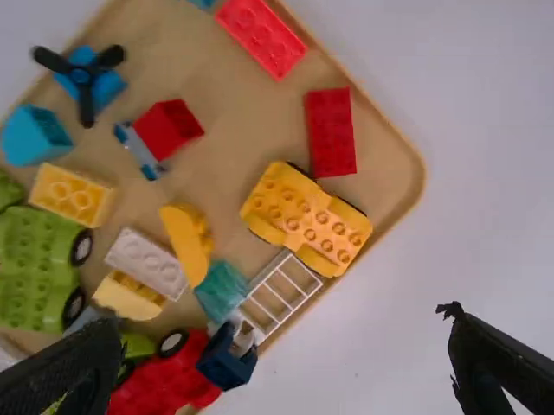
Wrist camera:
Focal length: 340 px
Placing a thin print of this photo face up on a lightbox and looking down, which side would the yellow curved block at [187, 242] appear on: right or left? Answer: left
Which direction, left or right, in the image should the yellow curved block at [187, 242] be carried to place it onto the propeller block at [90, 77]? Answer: left
